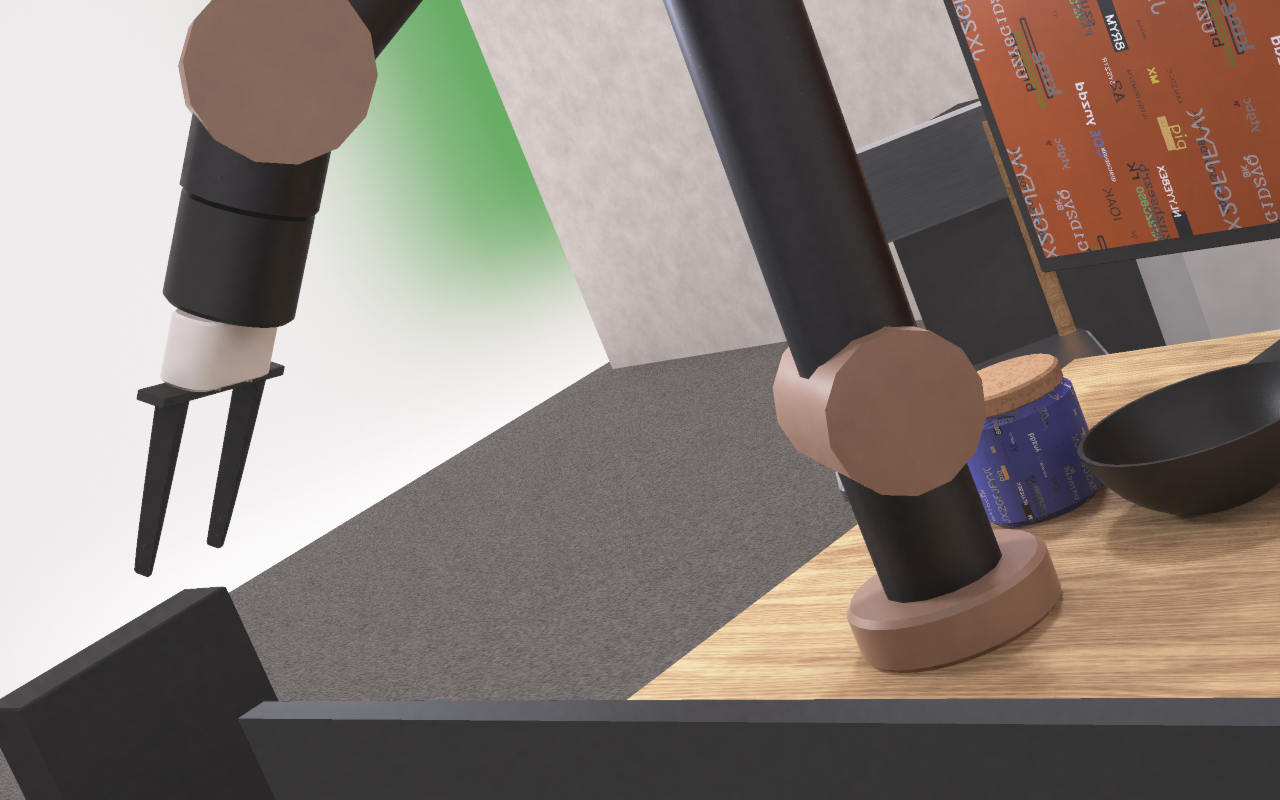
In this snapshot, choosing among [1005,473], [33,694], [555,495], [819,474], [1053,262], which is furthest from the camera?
[555,495]

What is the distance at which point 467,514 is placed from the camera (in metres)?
5.95

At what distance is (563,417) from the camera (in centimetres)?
665.3

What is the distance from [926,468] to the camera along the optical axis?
127.6 cm

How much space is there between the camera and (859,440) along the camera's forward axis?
126.4 cm

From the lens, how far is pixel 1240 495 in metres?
1.34

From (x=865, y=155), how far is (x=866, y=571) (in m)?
1.97

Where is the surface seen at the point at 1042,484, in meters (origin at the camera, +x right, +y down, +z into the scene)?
(0.266, 0.056, 1.457)

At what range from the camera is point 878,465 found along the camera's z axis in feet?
4.16

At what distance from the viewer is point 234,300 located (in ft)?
3.83

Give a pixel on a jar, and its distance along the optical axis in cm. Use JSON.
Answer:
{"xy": [1030, 444], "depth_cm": 145.1}

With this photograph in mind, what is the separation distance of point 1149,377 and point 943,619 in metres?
0.48

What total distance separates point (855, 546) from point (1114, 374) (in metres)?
0.29

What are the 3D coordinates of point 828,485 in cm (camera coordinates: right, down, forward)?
(41.7, 18.9, 487.7)

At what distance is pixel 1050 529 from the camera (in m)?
1.45

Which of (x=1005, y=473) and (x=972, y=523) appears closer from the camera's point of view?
(x=972, y=523)

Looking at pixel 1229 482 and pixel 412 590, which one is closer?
pixel 1229 482

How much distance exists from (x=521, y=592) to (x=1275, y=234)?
3.60 metres
